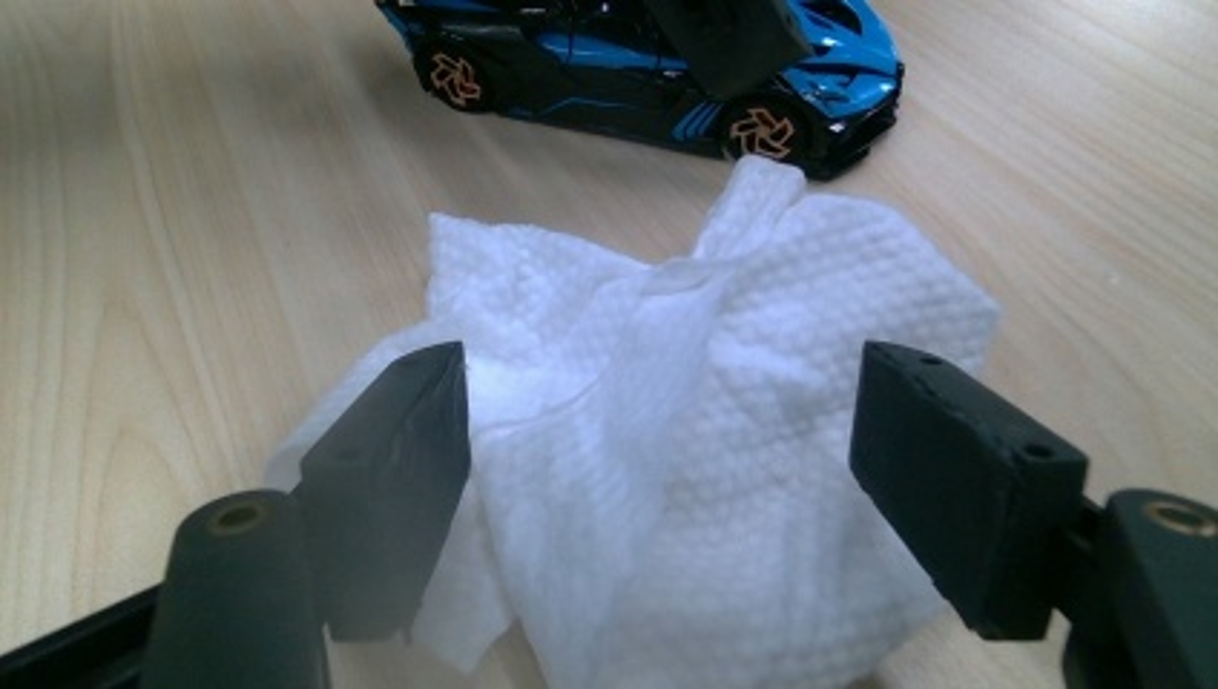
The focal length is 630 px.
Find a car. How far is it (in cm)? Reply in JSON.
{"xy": [713, 78], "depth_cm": 14.1}
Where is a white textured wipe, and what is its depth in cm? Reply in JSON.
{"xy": [682, 546], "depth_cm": 10.7}
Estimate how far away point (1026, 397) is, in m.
0.128
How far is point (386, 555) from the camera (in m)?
0.065
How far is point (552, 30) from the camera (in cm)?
16.8
